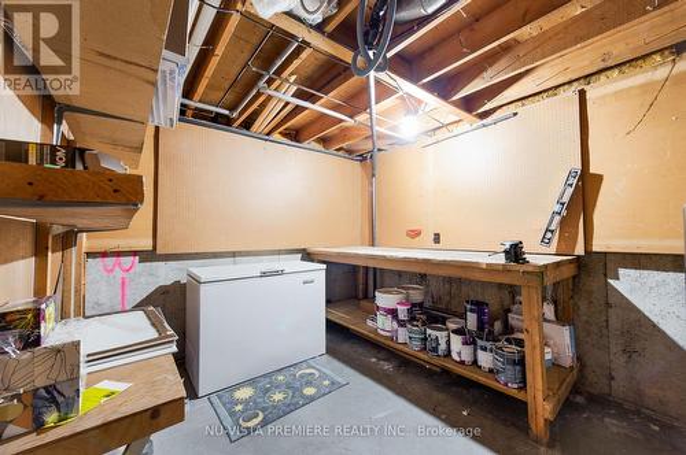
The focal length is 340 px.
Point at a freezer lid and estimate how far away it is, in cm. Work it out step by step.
Pixel: (251, 270)
Endpoints: (188, 276), (324, 265)
Size in pixels = √((324 − 188)² + (276 − 265)²) = 136 px
Physical size ≈ 82.9 cm
Distance from the camera = focal length × physical size / size in pixels = 340 × 82.9 / 136 = 207.3 cm
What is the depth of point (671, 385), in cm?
166.4
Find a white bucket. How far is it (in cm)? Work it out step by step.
Pixel: (387, 309)
Endpoints: (383, 335), (390, 288)
Size in pixels = √((390 − 383)² + (335 − 288)²) = 48 px
Physical size ≈ 31.7 cm
Distance from the camera = focal length × physical size / size in pixels = 340 × 31.7 / 48 = 224.5 cm
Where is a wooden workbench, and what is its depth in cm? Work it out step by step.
Pixel: (489, 272)
Endpoints: (308, 250), (576, 365)
Size in pixels = √((576 − 308)² + (365 − 250)²) = 292 px
Physical size ≈ 144.9 cm
Distance from the camera = focal length × physical size / size in pixels = 340 × 144.9 / 292 = 168.7 cm
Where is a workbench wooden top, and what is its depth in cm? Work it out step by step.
Pixel: (453, 263)
Endpoints: (308, 252), (576, 272)
Size in pixels = √((576 − 308)² + (272 − 252)²) = 269 px
Physical size ≈ 145.6 cm
Distance from the camera = focal length × physical size / size in pixels = 340 × 145.6 / 269 = 184.0 cm
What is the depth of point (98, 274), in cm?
201.3
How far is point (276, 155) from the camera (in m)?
2.70
